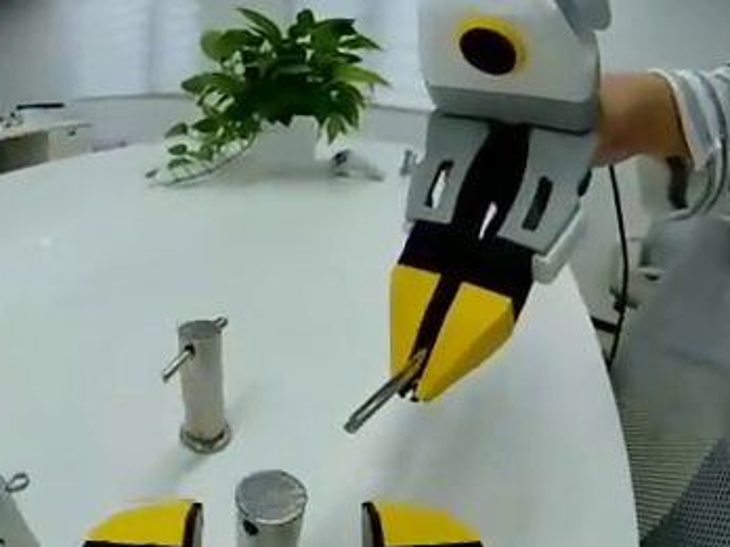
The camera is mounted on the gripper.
larger camera distance the spot at pixel (332, 422) or the spot at pixel (19, 143): The spot at pixel (19, 143)
range to the spot at pixel (63, 361): 0.233 m
the spot at pixel (512, 506) depth (from camera): 0.194 m
distance between the spot at pixel (332, 422) and the spot at pixel (512, 506): 0.109 m
lens-to-spot at pixel (34, 357) distance: 0.230 m
front-most of the spot at pixel (466, 495), the spot at pixel (87, 493): The spot at pixel (87, 493)
